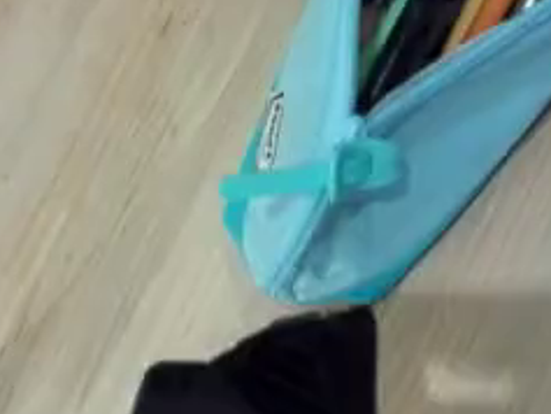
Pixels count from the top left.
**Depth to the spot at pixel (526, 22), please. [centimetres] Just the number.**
28.9

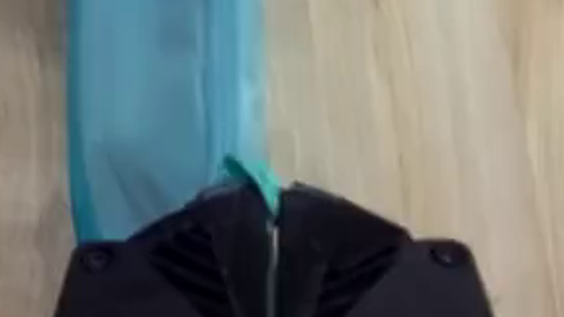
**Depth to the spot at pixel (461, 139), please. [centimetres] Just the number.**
37.5

